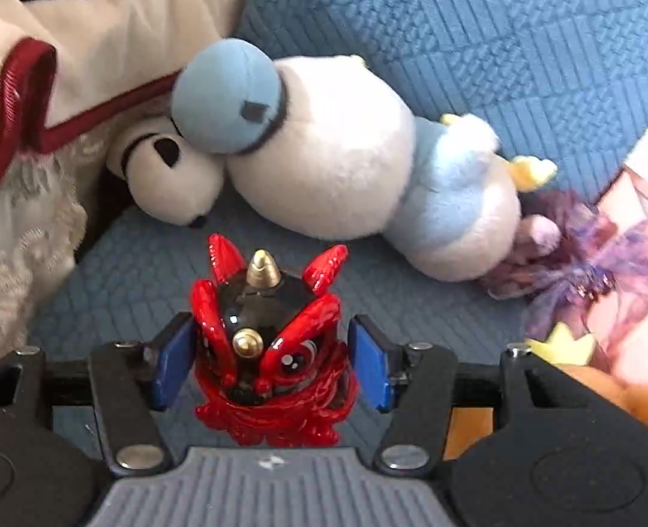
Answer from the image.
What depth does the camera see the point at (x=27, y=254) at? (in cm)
17.6cm.
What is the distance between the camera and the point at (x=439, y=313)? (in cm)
32.3cm.
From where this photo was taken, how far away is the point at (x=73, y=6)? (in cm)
17.9cm.
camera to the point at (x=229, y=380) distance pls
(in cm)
13.7cm.
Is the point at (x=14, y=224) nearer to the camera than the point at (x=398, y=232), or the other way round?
The point at (x=14, y=224).
